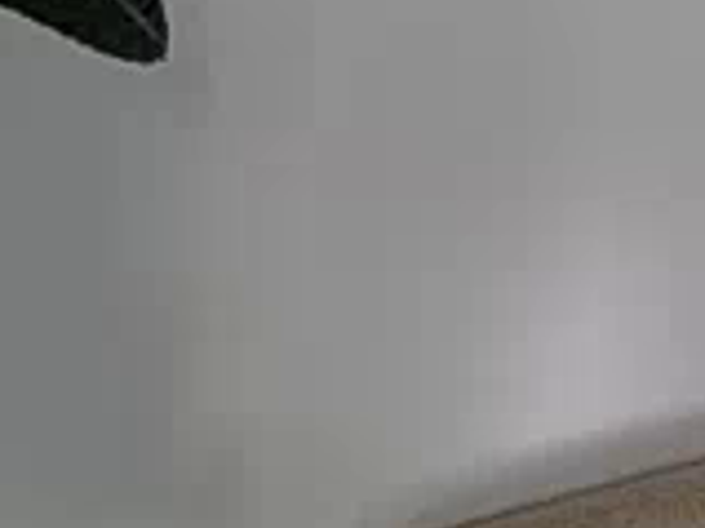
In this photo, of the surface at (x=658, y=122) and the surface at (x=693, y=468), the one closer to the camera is the surface at (x=658, y=122).
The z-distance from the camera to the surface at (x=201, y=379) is 10.6 inches.
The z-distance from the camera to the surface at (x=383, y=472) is 11.9 inches.
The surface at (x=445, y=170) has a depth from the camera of 10.5 inches.
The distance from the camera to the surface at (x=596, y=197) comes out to 11.2 inches.
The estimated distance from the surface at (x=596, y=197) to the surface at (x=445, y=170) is 2.0 inches.
